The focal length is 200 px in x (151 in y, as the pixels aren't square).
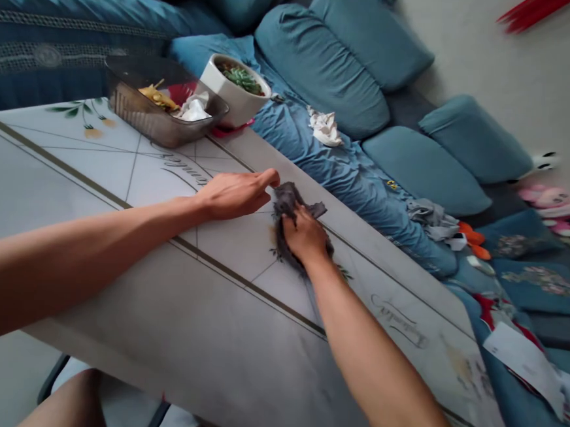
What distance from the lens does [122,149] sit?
25.8 cm

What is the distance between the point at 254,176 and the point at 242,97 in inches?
8.67

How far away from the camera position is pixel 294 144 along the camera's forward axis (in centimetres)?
83.3

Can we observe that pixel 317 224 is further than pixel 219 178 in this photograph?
Yes

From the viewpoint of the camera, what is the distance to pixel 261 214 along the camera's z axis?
400 millimetres

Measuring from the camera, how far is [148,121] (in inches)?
10.17

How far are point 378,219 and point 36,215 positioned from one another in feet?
3.648

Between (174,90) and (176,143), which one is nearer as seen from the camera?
(176,143)

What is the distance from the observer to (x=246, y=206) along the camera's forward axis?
277mm

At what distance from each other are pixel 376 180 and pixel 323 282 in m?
0.968

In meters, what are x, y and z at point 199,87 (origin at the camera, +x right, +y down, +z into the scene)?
(-0.154, -0.305, 0.348)

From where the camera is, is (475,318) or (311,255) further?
(475,318)

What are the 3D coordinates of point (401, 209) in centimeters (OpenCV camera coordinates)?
(55.4, -2.5, 119.4)

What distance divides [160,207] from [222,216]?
0.084 m

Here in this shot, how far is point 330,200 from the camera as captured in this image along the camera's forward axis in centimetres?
60.4

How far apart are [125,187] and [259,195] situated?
0.614 ft

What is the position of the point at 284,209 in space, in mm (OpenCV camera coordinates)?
(-3, -9, 408)

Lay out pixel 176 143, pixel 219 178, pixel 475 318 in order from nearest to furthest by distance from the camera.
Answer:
pixel 219 178, pixel 176 143, pixel 475 318

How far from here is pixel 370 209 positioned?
3.376 feet

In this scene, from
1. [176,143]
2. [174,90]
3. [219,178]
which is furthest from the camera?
[174,90]

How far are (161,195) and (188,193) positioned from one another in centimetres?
4.2

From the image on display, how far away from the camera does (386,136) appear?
1322mm

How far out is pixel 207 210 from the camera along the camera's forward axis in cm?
25.2
